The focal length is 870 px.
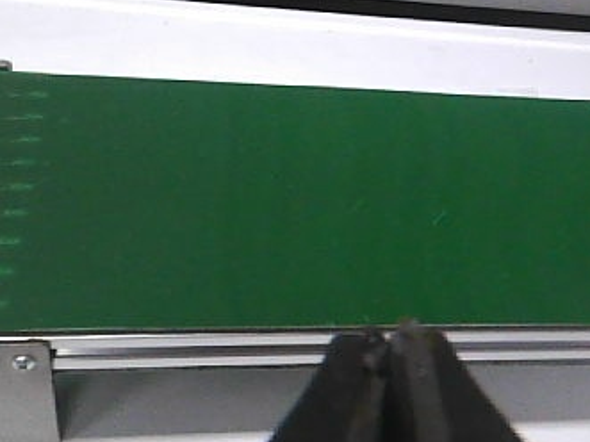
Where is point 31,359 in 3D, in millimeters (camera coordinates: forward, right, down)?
(324, -92, 48)

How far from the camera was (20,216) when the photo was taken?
0.36 m

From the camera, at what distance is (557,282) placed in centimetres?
36.1

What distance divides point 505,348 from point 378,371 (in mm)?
252

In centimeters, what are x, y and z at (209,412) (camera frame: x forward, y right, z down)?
(38.4, -3.6, 8.2)

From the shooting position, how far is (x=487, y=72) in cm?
58.3

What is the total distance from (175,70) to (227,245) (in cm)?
21.5

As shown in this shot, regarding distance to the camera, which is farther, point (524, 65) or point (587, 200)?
point (524, 65)

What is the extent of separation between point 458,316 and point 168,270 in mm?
115

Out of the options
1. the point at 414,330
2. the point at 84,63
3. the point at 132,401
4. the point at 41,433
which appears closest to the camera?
the point at 414,330

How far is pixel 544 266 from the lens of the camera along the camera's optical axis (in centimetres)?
36.7

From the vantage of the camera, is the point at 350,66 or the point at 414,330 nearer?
the point at 414,330

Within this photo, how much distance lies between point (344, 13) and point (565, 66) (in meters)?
0.16

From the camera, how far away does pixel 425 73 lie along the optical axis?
0.57 metres

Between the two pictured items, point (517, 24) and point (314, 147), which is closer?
point (314, 147)

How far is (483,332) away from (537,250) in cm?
5.4

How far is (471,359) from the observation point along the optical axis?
356 mm

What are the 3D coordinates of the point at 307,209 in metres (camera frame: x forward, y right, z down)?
(0.377, 0.005, -0.005)

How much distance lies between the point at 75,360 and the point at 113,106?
0.13 meters

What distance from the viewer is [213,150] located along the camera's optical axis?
1.302 ft

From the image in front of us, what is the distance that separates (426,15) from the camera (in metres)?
0.62

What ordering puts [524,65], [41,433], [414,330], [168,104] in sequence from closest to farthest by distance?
[414,330] < [41,433] < [168,104] < [524,65]

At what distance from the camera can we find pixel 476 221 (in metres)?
0.38
